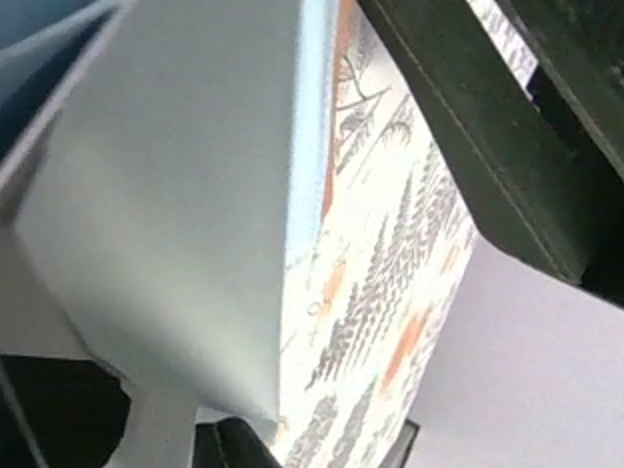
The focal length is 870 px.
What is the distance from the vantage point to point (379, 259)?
0.27 meters

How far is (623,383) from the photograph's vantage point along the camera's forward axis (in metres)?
0.62

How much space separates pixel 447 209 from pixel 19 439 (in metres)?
0.29

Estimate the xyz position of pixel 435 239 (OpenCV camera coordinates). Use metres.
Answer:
(0.047, 0.001, 0.367)

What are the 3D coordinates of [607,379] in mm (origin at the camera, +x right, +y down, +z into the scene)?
(183, 91, 618)

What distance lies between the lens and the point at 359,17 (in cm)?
15.4

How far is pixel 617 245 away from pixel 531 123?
0.086 ft

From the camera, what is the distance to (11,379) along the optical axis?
0.08 metres

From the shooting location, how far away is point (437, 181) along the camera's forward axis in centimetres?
30.8

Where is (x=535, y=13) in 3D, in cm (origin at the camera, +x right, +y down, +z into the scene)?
(2.1, -2.1, 8.8)

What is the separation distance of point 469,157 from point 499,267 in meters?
0.50

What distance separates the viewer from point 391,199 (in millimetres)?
247

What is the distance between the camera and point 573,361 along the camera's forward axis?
0.62m

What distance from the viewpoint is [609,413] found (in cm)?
62.2

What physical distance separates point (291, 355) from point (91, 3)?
0.494ft

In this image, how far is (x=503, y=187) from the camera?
136 millimetres
